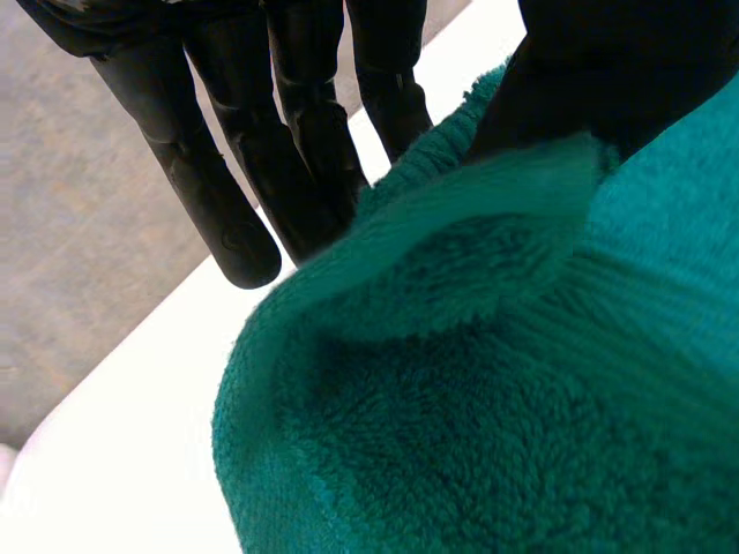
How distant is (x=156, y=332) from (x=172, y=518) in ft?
0.870

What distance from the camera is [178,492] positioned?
289 mm

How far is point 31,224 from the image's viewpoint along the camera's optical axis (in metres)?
0.479

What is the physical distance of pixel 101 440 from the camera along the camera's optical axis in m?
0.400

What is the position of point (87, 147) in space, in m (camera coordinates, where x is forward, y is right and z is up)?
(0.488, -0.308, 0.145)

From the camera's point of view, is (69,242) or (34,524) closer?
(34,524)

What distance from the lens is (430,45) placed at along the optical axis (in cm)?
63.5

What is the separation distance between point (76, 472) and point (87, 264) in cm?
23.3

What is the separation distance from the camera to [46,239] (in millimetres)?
488

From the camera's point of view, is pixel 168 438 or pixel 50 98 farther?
pixel 50 98

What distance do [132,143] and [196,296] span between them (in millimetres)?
188

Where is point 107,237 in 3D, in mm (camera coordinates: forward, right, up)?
(515, -301, 50)

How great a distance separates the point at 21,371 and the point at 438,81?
1.853 ft

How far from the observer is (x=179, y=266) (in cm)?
55.9

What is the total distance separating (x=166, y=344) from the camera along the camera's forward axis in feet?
1.502

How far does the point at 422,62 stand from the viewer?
596mm

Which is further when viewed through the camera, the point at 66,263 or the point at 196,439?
the point at 66,263

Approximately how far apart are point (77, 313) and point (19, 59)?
267 mm

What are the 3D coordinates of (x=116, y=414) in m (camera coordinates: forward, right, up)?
(0.418, -0.237, -0.125)

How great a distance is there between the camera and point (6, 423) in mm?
506

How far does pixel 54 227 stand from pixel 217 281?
18.8 centimetres
